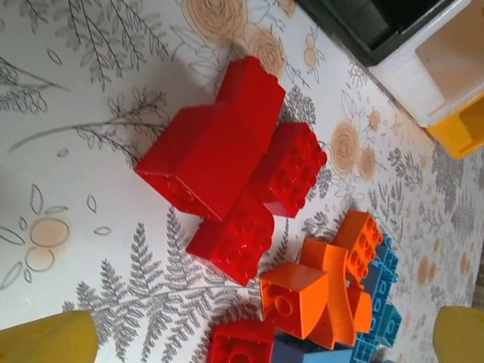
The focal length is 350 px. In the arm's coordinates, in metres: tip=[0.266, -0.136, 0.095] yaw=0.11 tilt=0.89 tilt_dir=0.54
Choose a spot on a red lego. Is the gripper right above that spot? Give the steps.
Red lego: pixel (242, 344)
Where the gripper would land: (119, 263)
Error right in the image ≈ 0.058 m
Error up in the image ≈ -0.057 m
Image right, in the arm's axes = (cos(yaw), sin(yaw)) = (cos(0.11), sin(0.11)) = (0.994, 0.110)
Image up, in the arm's axes = (-sin(yaw), cos(yaw)) = (-0.110, 0.994)
Move = error right × image right + error up × image up = 0.058 × (0.994, 0.110) + (-0.057) × (-0.110, 0.994) = (0.064, -0.050) m
Goal = tip + move = (0.266, -0.136) + (0.064, -0.050) = (0.330, -0.186) m
Distance to move = √(0.064² + (-0.050)²) = 0.081 m
Lined up (within 0.02 m)? 0.081 ≥ 0.02, so no
